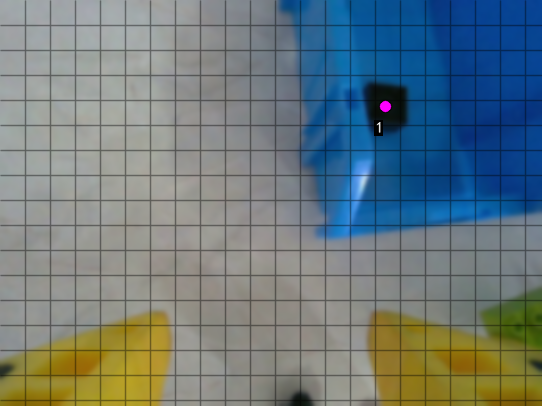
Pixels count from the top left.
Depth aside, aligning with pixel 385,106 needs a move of 94 mm to the right and 28 mm up.
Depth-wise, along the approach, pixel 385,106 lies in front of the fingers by 199 mm.
